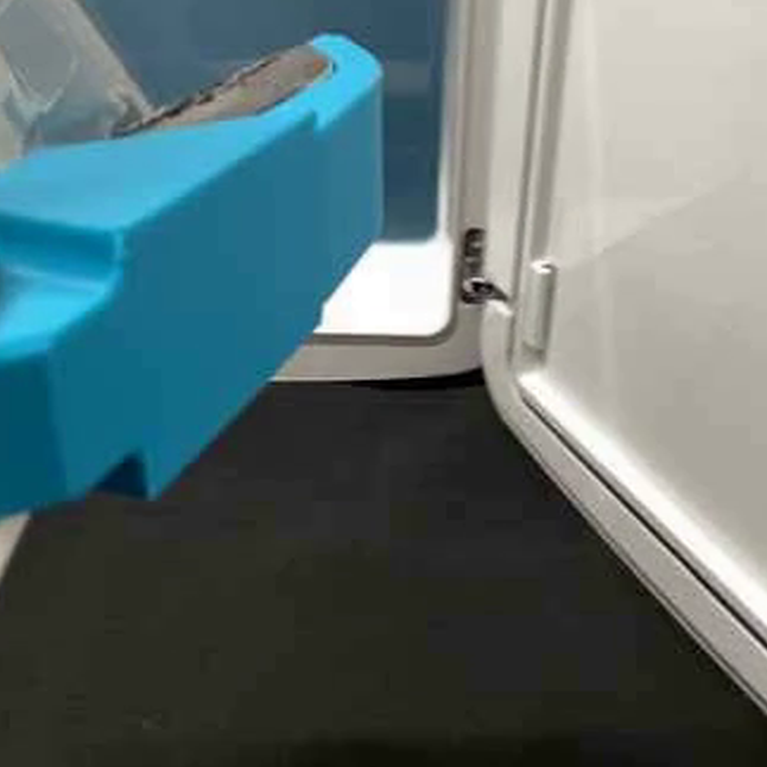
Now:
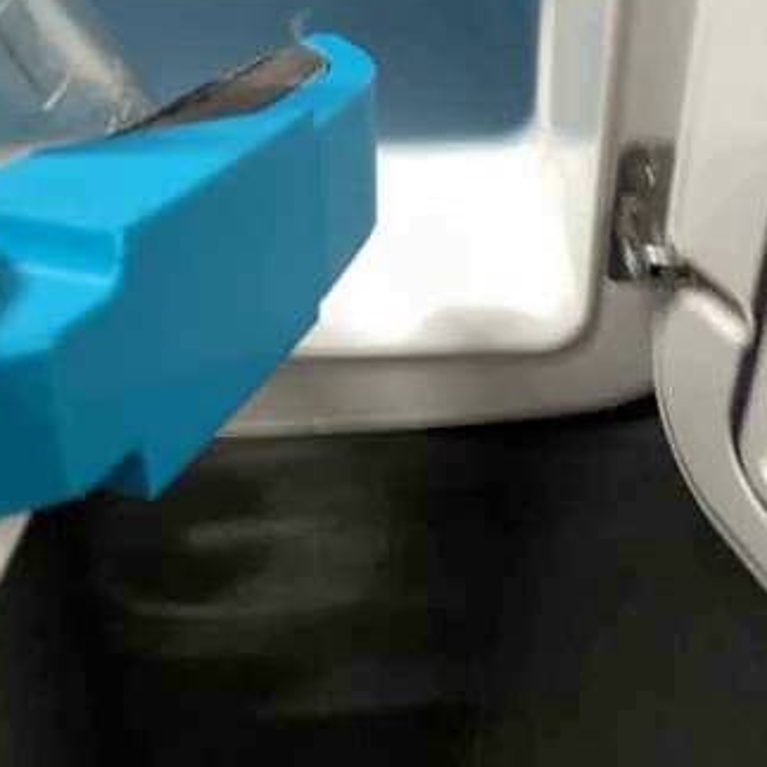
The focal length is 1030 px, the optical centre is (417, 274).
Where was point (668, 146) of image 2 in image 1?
[484, 229]
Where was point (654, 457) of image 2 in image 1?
[483, 398]
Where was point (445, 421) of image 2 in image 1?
[374, 377]
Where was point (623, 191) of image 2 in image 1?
[466, 254]
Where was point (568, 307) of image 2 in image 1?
[443, 314]
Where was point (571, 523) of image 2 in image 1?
[435, 423]
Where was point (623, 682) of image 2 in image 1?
[449, 482]
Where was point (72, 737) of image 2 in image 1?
[177, 493]
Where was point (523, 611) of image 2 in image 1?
[405, 455]
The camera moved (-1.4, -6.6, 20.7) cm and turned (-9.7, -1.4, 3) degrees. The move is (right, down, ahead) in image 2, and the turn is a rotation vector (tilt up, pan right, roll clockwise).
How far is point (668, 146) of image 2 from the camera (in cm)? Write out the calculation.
Same point in image 1: (484, 229)
Lens distortion: small
With the camera's turn undone = (484, 229) rotated by (9.7, 1.4, -3) degrees = (504, 47)
Shift in x = 504 − 668 = -164 px
Pixels from centre = 504 − 417 = 87 px
Depth = (focal length × move right − pixels from centre × move ahead) ÷ shift = (1030 × (-1.4) − 87 × 20.7) ÷ (-164) = (-1442 − 1800.9) ÷ (-164) = -3242.9 ÷ (-164) = 19.8 cm
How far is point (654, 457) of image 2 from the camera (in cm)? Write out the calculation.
Same point in image 1: (483, 398)
Lens distortion: small
With the camera's turn undone = (483, 398) rotated by (9.7, 1.4, -3) degrees = (510, 219)
Shift in y = 219 − 457 = -238 px
Pixels from centre = 219 − 274 = -55 px
Depth = (focal length × move down − pixels from centre × move ahead) ÷ shift = (1030 × (-6.6) − (-55) × 20.7) ÷ (-238) = (-6798 − (-1138.5)) ÷ (-238) = -5659.5 ÷ (-238) = 23.8 cm
